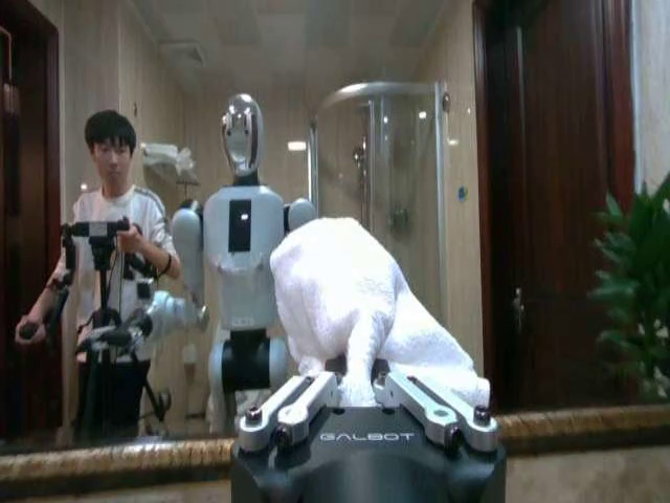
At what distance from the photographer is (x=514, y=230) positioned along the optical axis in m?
1.62

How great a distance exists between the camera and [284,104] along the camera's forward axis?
2.89 meters

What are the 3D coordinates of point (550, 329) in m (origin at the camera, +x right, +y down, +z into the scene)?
(0.876, 0.234, 1.395)

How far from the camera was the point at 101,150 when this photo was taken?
1.47 metres

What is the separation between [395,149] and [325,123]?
526 mm

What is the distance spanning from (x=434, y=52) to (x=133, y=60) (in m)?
1.93

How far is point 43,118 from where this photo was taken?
171.3 cm

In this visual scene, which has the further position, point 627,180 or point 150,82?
point 150,82

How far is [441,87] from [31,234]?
2416 mm

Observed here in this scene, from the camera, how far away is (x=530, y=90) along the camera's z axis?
149.7cm

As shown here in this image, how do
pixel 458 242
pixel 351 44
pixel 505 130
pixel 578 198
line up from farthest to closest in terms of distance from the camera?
pixel 351 44 → pixel 458 242 → pixel 505 130 → pixel 578 198

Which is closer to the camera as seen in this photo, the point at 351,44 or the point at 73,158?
the point at 73,158

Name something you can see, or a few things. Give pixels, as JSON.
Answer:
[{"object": "towel", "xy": [356, 299]}]

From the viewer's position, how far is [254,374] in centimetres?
113.9

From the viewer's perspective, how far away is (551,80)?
1.37 metres

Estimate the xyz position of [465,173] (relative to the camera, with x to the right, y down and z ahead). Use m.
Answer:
(0.728, -0.348, 1.943)

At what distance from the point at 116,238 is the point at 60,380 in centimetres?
80.1

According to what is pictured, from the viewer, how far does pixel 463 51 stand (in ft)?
6.47
